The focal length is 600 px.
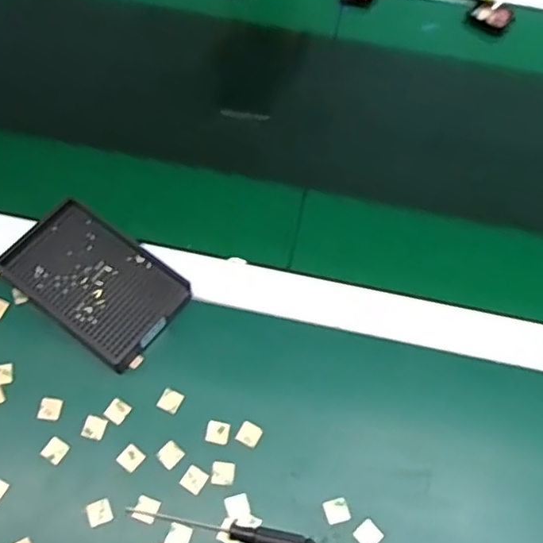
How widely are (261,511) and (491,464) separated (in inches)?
6.78

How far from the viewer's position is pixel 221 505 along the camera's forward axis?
41.7cm

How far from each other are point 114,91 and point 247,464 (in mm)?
851

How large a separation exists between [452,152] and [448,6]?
2.048ft

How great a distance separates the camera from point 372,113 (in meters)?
1.241

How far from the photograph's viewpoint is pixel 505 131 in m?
1.282

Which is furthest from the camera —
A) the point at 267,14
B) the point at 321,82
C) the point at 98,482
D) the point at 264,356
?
the point at 321,82

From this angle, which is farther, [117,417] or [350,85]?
[350,85]

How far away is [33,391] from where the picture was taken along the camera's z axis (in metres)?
0.443

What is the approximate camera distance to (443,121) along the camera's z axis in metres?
1.266

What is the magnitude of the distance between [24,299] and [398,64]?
3.092ft

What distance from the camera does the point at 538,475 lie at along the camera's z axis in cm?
44.5

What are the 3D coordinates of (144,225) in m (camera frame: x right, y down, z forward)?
(-0.160, -0.056, 0.737)

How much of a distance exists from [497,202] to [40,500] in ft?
3.894

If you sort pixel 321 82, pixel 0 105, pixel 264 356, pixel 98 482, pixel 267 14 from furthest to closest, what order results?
pixel 321 82
pixel 0 105
pixel 267 14
pixel 264 356
pixel 98 482

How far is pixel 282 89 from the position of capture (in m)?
1.164

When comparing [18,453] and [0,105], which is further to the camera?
[0,105]

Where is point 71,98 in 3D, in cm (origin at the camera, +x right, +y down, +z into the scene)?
(-36.9, -31.8, 109.1)

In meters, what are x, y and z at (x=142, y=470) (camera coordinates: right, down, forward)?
(-0.094, 0.145, 0.422)

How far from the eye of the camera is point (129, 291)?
471 mm

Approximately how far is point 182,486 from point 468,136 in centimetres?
107.3

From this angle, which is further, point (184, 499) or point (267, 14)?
point (267, 14)

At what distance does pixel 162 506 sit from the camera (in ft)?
1.348
